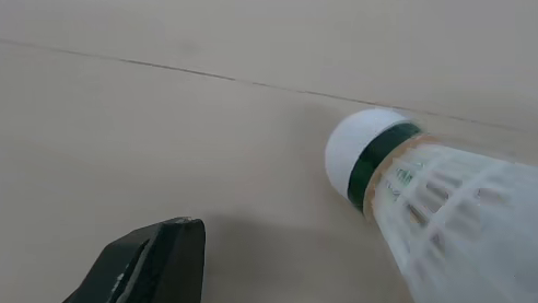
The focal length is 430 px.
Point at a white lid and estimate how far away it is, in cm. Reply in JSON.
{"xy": [362, 127], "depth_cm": 10.3}
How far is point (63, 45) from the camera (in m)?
0.14
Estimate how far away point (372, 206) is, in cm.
9.6
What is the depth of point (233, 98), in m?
0.13
